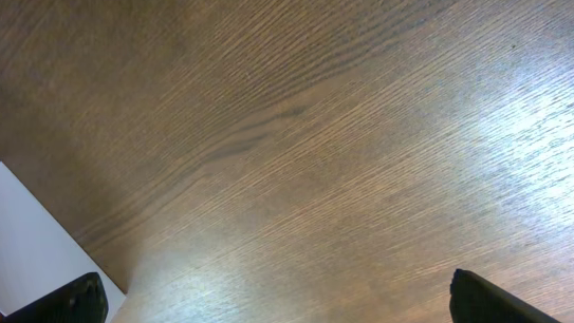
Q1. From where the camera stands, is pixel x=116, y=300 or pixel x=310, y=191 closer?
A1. pixel x=310, y=191

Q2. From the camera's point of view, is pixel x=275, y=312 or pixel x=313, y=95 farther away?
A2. pixel x=275, y=312

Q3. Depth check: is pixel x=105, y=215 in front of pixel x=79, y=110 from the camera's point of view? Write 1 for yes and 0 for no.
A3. 0

